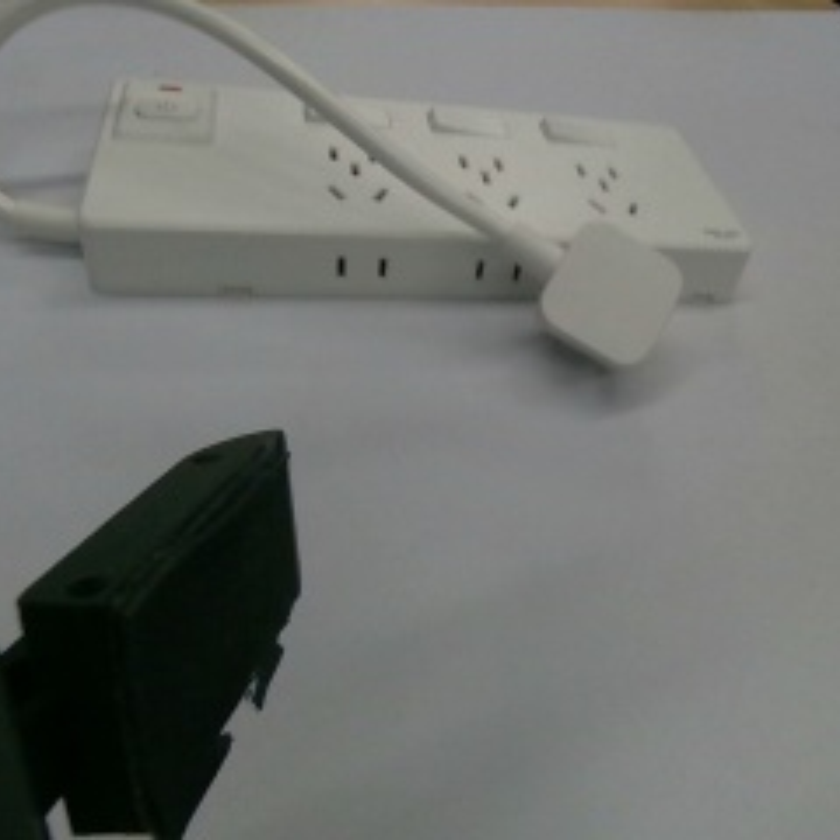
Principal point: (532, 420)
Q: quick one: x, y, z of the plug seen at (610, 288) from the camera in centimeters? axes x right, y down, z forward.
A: 2.3, -3.8, 22.1
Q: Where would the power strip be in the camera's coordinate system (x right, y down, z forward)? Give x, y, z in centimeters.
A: -8.7, -6.5, 22.5
